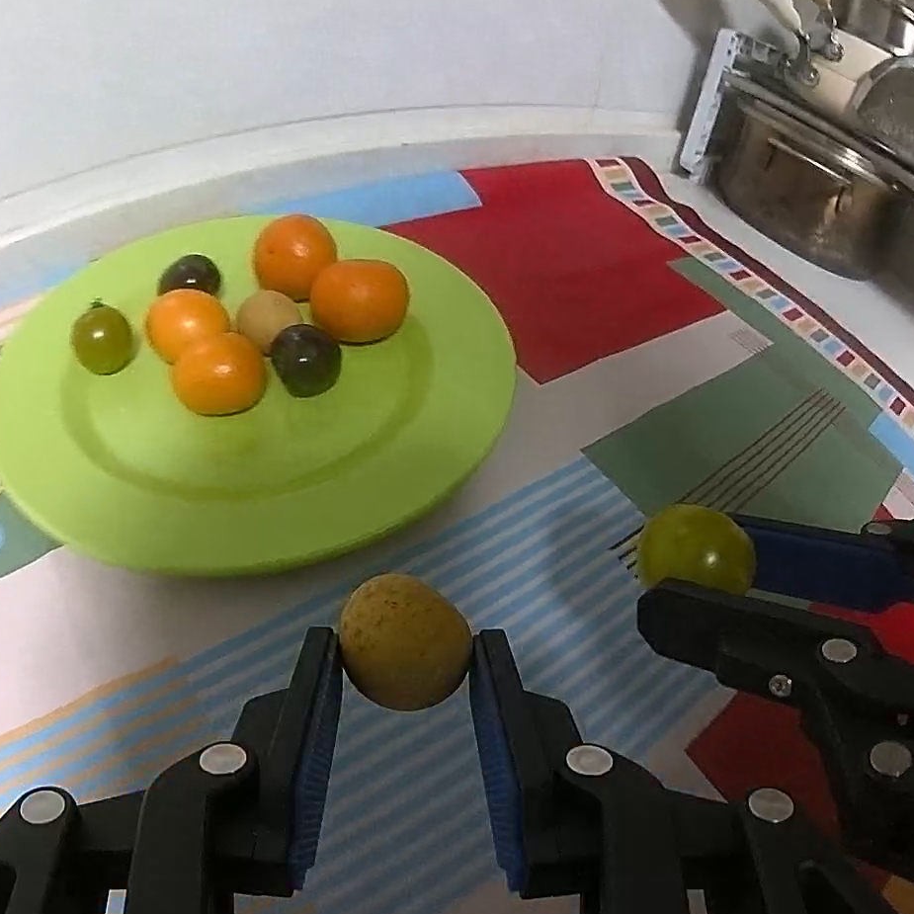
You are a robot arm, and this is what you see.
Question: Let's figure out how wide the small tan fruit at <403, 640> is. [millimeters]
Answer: approx. 28 millimetres

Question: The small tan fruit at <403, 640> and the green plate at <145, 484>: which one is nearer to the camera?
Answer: the small tan fruit

